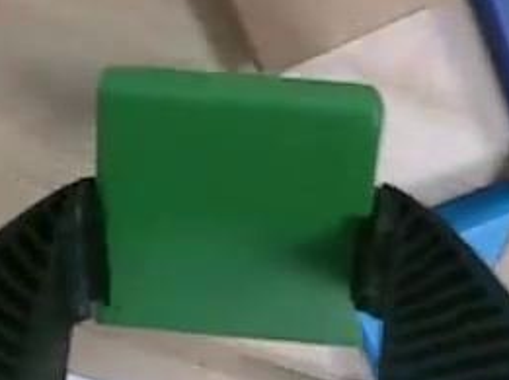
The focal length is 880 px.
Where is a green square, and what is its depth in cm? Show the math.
Location: (234, 176)
Opposite edges: (104, 195), (367, 214)
Apparent size = √((367 − 104)² + (214 − 195)²) = 264 px
Real size ≈ 3.8 cm
Distance from the camera = focal length × real size / apparent size = 880 × 3.8 / 264 = 12.7 cm
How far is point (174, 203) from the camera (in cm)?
12.4
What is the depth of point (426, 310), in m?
0.102
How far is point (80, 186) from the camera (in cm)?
12.4
